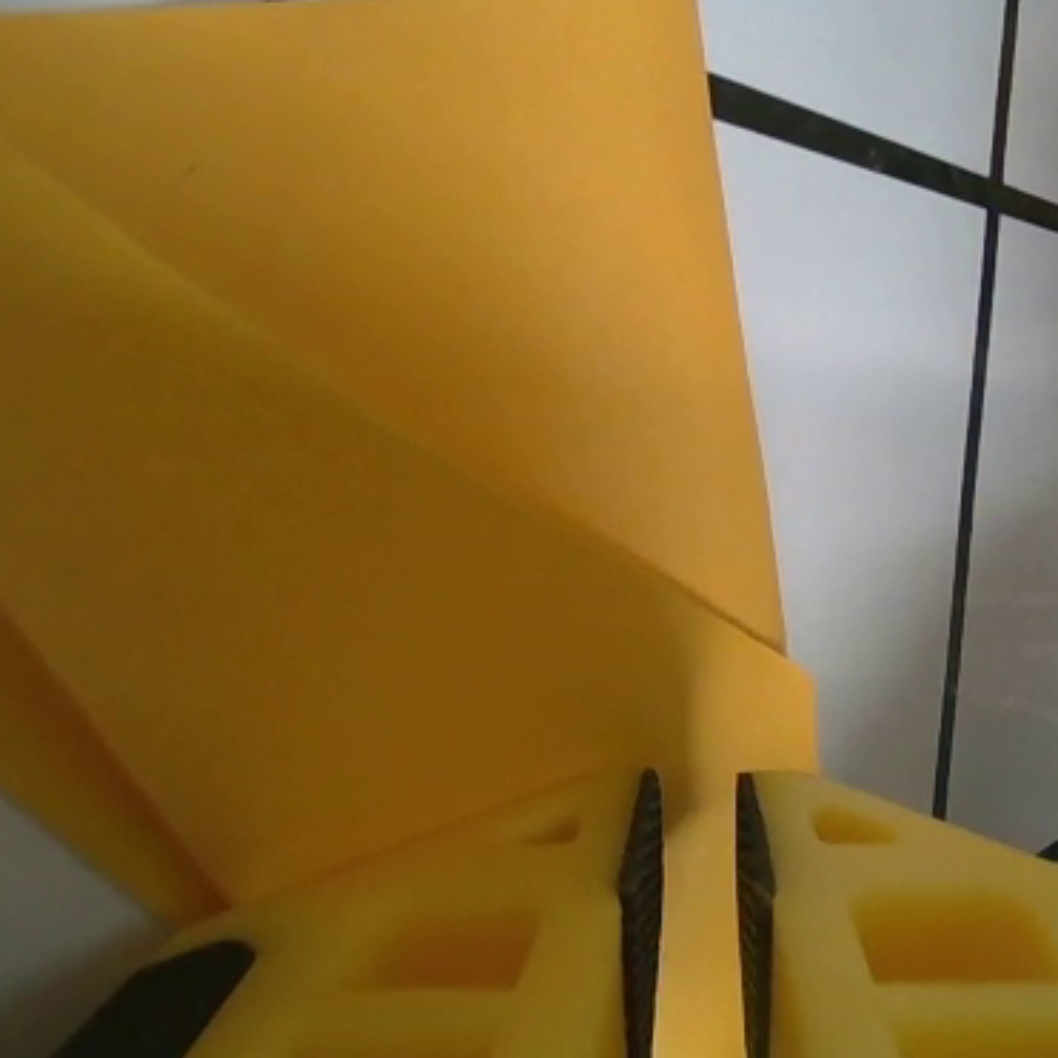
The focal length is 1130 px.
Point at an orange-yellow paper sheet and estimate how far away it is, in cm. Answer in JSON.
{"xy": [266, 446], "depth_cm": 6.9}
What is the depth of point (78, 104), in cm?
6.1
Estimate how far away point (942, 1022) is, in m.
0.058
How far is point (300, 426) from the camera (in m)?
0.071
